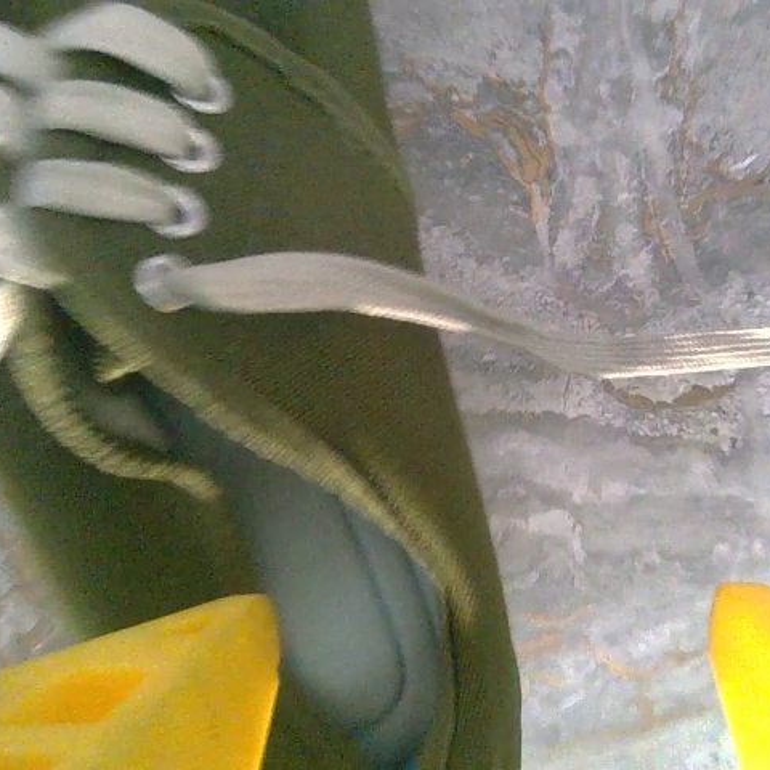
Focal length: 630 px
In a sideways sweep starting at the far left edge of the camera view, does the gripper line up with the shoe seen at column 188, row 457 before or after its current spot? before
If this image were spun half a turn, would the gripper appear right of the metal eyelet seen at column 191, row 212? no
If the goal is to get the shoe farther from the photo's vertical midline, should I tap its right or left side? right
Does the metal eyelet fall inside the left half of the frame? yes
Sweeping a ruler's edge top-to-bottom across the picture, which object does it meet first, the shoe or the metal eyelet? the metal eyelet
